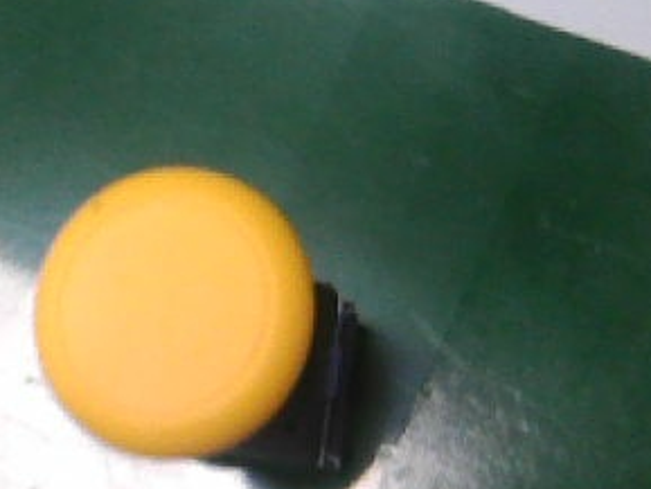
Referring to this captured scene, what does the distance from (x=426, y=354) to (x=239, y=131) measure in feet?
0.19

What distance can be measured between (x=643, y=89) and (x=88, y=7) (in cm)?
11.3

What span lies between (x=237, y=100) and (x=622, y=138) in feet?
0.24

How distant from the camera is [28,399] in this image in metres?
0.22

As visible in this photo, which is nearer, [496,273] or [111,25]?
[496,273]

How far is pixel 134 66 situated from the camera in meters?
0.23

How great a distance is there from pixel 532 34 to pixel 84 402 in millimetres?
126

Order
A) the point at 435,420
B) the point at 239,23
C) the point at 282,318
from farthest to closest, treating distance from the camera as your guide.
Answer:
the point at 239,23
the point at 435,420
the point at 282,318

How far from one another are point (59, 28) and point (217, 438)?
0.13 meters

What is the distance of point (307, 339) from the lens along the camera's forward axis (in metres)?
0.14

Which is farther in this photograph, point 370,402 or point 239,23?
point 239,23

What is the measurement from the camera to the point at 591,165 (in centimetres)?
21.7

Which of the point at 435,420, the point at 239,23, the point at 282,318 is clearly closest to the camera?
the point at 282,318

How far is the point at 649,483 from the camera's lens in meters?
0.20

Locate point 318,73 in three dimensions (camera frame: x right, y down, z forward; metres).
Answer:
(-0.002, -0.034, 0.227)

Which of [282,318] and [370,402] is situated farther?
[370,402]

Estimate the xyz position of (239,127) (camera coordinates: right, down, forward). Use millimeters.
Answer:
(-17, -24, 226)

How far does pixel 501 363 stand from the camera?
210 mm

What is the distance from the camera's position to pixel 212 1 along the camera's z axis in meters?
0.23

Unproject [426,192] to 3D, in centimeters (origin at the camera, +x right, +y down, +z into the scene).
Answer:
(1.9, -1.0, 21.9)

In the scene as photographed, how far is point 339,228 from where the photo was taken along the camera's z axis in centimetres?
21.9

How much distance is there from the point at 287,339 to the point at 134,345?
0.02 meters

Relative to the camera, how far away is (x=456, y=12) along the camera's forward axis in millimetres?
226
